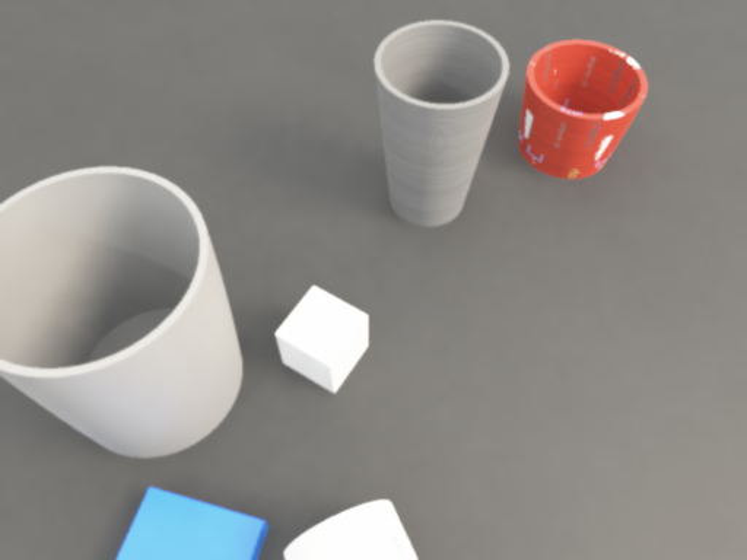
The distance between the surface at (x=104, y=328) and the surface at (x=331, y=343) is 131 mm.
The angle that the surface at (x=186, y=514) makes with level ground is 0°.
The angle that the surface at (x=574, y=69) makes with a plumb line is 5°.
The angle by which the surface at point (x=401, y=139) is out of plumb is 6°.
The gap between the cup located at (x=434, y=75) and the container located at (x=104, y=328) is 111 mm.
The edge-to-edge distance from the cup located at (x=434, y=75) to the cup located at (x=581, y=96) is 40 mm.
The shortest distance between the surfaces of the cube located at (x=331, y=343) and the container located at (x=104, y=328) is 20 mm.
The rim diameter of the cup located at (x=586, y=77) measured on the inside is 64 mm.
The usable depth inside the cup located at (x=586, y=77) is 51 mm.
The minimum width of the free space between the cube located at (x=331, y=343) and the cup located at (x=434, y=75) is 82 mm.
